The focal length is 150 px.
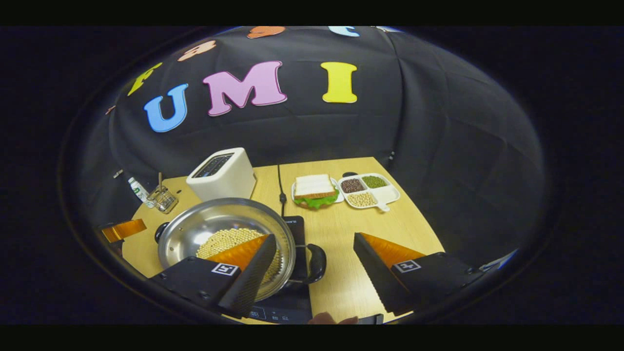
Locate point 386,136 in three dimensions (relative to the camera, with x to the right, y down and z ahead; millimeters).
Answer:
(383, -297, 648)

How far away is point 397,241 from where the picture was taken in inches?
10.22

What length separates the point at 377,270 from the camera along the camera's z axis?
0.255ft

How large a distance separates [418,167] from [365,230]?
1.978 ft

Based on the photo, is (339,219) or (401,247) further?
(339,219)

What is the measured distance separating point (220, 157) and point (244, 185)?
12.8 centimetres

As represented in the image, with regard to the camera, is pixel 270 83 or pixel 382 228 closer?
pixel 382 228

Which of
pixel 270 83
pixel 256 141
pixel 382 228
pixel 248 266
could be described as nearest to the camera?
pixel 248 266

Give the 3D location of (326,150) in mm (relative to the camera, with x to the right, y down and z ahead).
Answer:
(66, -197, 683)

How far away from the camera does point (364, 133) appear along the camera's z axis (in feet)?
2.07

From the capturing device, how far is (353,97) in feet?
1.62

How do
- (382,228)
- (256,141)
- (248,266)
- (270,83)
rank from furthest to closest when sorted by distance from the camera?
(256,141) → (270,83) → (382,228) → (248,266)

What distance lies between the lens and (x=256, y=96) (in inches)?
17.56

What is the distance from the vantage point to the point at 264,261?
4.06 inches

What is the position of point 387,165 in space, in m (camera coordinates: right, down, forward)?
(0.443, -0.147, 0.783)

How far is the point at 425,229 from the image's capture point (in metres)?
0.26

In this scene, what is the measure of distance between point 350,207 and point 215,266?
0.33 metres

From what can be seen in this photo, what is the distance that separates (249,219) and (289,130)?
19.33 inches

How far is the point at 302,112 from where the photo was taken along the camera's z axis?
53.7 cm

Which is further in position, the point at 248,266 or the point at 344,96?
the point at 344,96

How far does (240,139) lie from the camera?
0.58 metres

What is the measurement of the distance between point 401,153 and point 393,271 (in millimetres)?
818

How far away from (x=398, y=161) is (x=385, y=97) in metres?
0.42
